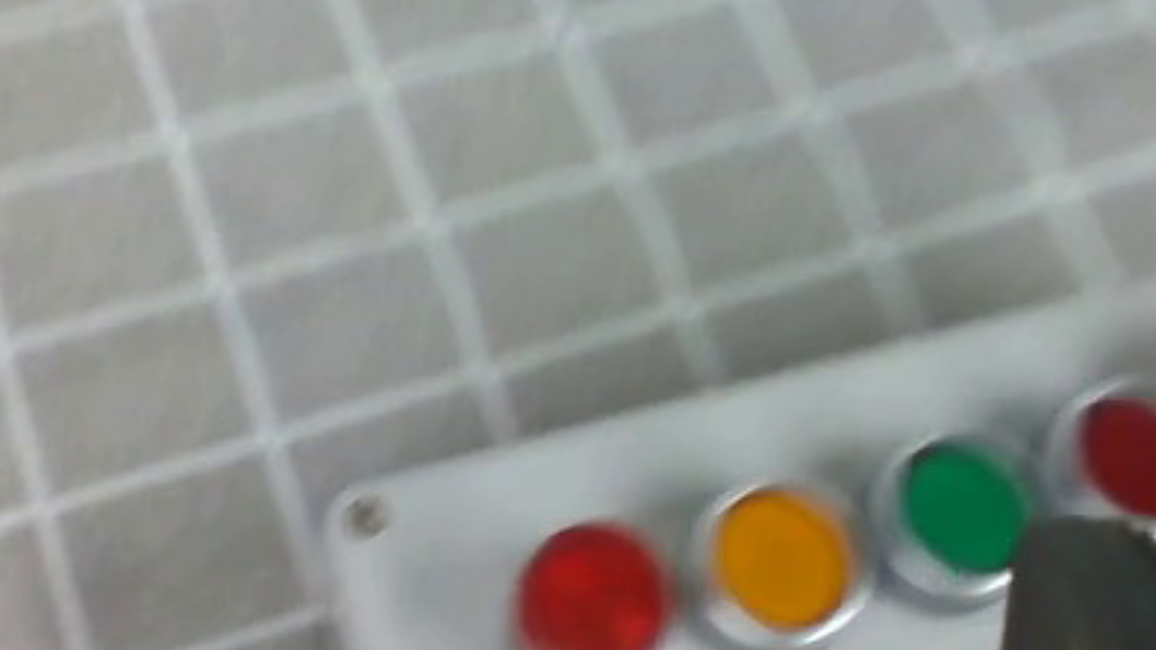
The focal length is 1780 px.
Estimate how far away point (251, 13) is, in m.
0.433
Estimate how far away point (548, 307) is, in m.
0.400
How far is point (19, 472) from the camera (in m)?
0.380
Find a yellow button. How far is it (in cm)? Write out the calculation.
Location: (778, 548)
Edges: (728, 513), (836, 604)
Size in the image = sqrt((836 - 728)^2 + (604 - 513)^2) = 141 px
Real size ≈ 2.5 cm
Depth = focal length * real size / size in the image = 1780 * 2.5 / 141 = 31.6 cm
